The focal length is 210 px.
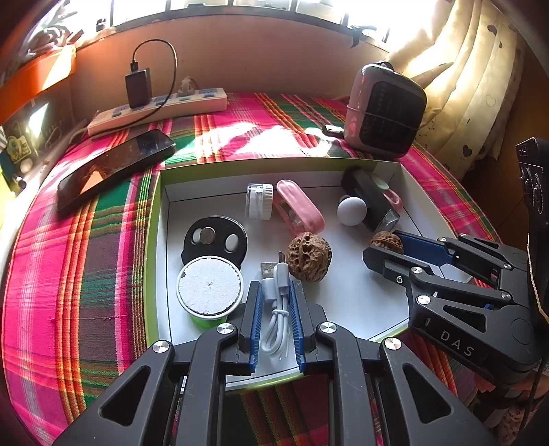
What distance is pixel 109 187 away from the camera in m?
0.171

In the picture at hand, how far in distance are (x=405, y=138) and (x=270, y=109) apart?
233 mm

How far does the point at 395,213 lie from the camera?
15.9 cm

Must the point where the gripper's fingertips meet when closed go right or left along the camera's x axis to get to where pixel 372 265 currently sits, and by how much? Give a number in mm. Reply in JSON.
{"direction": "right", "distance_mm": 73}

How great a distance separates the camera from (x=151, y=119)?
266 mm

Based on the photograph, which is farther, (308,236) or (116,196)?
(116,196)

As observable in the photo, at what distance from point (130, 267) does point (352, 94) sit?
0.314 metres

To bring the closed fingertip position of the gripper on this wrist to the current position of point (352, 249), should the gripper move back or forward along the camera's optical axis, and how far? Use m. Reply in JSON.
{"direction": "forward", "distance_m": 0.034}

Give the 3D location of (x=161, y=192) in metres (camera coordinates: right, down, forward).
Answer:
(-0.085, -0.031, 0.140)

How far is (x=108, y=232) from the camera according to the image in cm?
14.1

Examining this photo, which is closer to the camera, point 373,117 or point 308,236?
point 308,236

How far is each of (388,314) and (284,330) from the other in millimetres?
81

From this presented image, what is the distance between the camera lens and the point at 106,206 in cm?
15.6

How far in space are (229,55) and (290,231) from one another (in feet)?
1.454

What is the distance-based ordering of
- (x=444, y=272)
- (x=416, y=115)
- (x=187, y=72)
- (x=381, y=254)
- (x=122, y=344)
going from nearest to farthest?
(x=122, y=344), (x=381, y=254), (x=444, y=272), (x=416, y=115), (x=187, y=72)

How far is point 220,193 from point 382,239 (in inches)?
5.37

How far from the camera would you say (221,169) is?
0.511 ft

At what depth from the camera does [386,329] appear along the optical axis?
12.5 centimetres

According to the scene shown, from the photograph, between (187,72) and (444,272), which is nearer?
(444,272)

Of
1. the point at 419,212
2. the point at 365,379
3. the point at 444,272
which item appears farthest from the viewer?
the point at 419,212

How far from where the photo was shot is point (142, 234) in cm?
14.6

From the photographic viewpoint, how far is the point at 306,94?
446 millimetres

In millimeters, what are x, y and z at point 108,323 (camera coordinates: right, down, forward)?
(-112, 61, 100)

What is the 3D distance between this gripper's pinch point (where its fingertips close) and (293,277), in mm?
16

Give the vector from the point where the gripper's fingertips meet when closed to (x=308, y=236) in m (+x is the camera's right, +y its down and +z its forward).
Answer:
(0.022, -0.033, 0.003)

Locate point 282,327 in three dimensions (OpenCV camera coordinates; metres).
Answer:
(0.005, 0.055, 0.114)

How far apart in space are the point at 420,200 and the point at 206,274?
0.690ft
